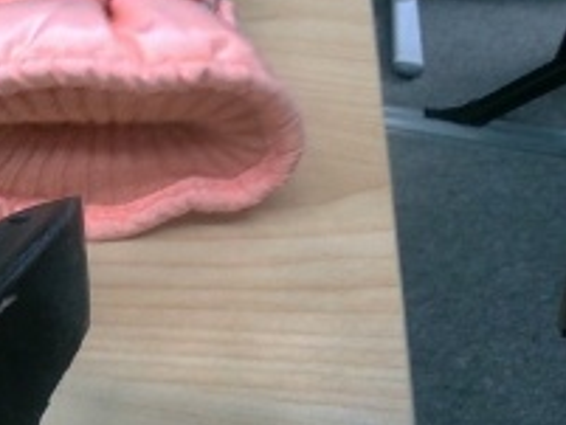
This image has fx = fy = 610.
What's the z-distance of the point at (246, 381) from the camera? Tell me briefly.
I'd say 13.7 cm.
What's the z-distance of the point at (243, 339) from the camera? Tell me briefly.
I'd say 14.5 cm.
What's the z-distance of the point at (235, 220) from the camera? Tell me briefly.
I'd say 17.2 cm.
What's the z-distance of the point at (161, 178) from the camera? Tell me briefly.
I'd say 16.1 cm.
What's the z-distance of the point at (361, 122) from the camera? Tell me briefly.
I'd say 21.5 cm.
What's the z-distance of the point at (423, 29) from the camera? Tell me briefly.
I'd say 159.3 cm.
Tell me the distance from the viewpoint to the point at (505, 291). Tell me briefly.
Maybe 98.1 cm.
